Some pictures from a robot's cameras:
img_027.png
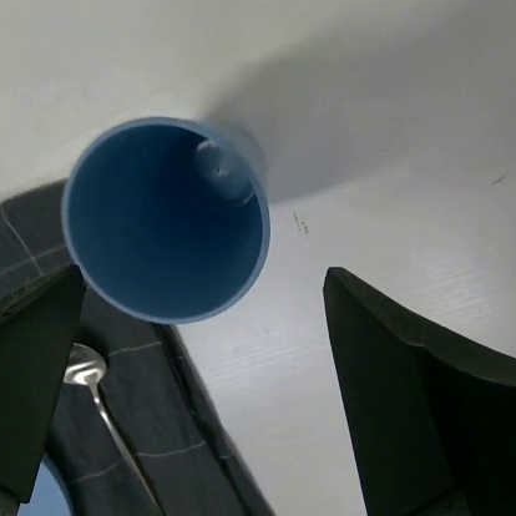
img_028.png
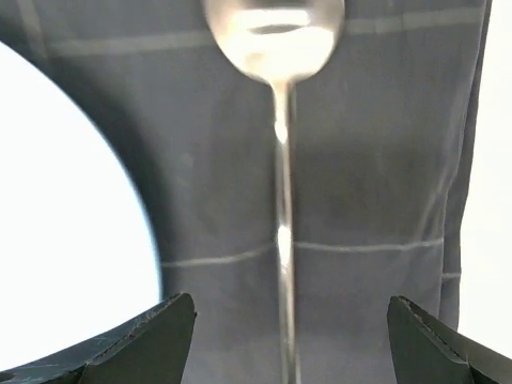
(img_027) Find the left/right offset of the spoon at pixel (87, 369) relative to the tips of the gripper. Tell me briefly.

Just about 9.4 cm to the left.

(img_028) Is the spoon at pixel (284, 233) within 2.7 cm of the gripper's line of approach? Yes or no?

yes

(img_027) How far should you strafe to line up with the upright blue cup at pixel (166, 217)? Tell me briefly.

2.6 cm to the left, approximately.

